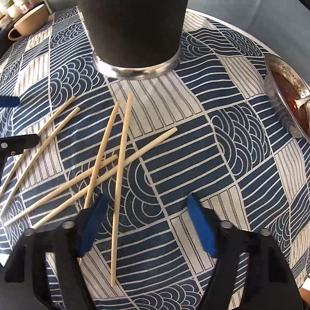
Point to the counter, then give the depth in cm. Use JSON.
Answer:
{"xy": [229, 172], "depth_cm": 12.7}

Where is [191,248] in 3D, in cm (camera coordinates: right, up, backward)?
(3.4, -8.4, -11.0)

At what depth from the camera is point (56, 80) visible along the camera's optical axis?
5.40 inches

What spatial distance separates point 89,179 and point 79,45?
199 mm

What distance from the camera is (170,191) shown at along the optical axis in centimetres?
12.0

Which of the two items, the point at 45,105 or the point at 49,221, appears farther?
the point at 45,105

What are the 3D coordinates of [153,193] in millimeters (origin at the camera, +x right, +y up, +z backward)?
(-1, -32, -119)

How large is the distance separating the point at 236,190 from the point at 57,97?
0.707ft

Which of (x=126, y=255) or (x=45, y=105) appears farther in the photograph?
(x=45, y=105)

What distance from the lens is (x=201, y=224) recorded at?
0.082 metres

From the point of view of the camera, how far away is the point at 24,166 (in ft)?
0.372

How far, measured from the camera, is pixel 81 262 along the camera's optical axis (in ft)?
0.324

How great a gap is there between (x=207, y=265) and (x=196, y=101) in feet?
0.542

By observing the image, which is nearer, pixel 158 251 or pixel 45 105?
pixel 158 251

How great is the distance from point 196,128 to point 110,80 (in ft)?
0.341

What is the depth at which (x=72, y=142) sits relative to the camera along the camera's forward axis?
12.3cm

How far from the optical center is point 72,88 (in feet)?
0.443

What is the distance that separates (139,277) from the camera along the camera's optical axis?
10.1 cm
